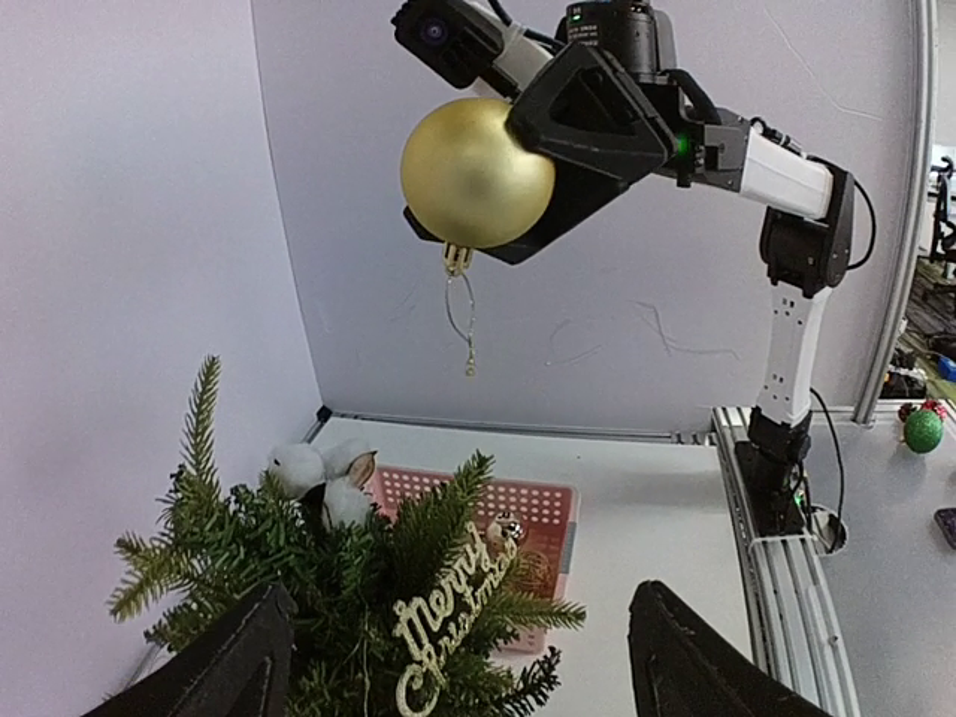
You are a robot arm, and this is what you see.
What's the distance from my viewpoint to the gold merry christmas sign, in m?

The camera is 0.214 metres from the gold merry christmas sign.

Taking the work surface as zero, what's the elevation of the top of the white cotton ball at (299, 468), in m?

Its top is 0.369 metres up.

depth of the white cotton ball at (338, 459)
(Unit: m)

About 0.307 metres from the camera.

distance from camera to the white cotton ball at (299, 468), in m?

It's about 0.262 metres away.

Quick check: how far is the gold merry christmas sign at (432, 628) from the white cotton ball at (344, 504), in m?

About 0.090 metres.

